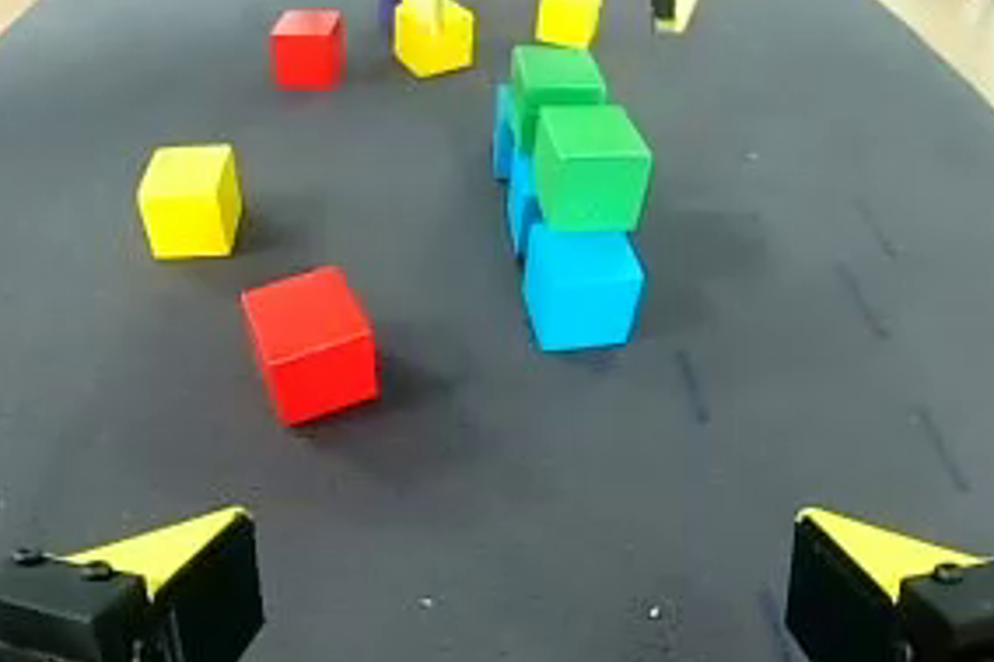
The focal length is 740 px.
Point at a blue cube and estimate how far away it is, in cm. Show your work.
Pixel: (579, 285)
Endpoints: (574, 348), (589, 233)
Size in pixels = √((589 − 574)² + (348 − 233)²) = 116 px
True size ≈ 3.7 cm
Depth = focal length × true size / size in pixels = 740 × 3.7 / 116 = 23.6 cm
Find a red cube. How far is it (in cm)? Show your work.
Pixel: (306, 320)
Endpoints: (291, 277), (335, 410)
Size in pixels = √((335 − 291)² + (410 − 277)²) = 140 px
True size ≈ 4.0 cm
Depth = focal length × true size / size in pixels = 740 × 4.0 / 140 = 21.1 cm
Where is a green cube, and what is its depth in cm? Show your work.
Pixel: (593, 162)
Endpoints: (591, 106), (591, 229)
Size in pixels = 229 − 106 = 123 px
True size ≈ 4.0 cm
Depth = focal length × true size / size in pixels = 740 × 4.0 / 123 = 24.1 cm
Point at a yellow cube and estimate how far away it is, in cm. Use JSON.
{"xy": [190, 190], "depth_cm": 23.3}
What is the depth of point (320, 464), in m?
0.195
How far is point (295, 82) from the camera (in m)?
0.346
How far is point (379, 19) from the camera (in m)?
0.409
